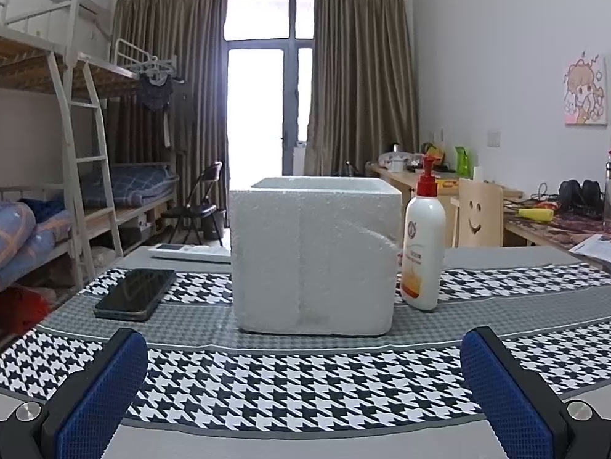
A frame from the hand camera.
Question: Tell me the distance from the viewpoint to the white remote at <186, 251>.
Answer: 0.645 m.

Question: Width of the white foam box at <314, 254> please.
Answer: 0.174 m.

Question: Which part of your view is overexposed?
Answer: The glass door and window at the back are washed out by bright daylight.

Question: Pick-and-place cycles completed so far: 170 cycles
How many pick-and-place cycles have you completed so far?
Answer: I have completed 170 cycles so far.

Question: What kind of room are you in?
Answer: A dorm-style room with bunk beds

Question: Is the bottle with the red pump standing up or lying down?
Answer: Standing upright

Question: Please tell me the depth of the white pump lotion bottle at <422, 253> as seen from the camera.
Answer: 0.447 m.

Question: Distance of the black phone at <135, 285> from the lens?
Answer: 0.500 m.

